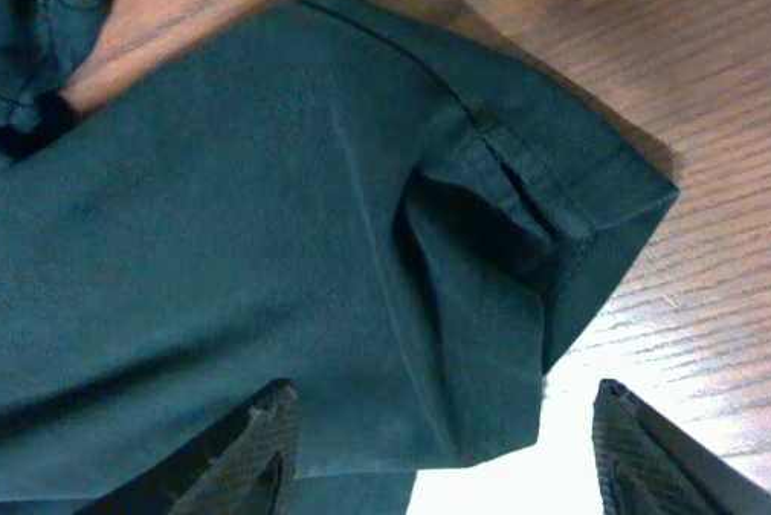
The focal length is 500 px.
What movement along the gripper's own three axes takes its tips to the fabric at pixel (345,216) (cm)? Left: 3.5 cm, up: 0.6 cm, forward: 8.8 cm
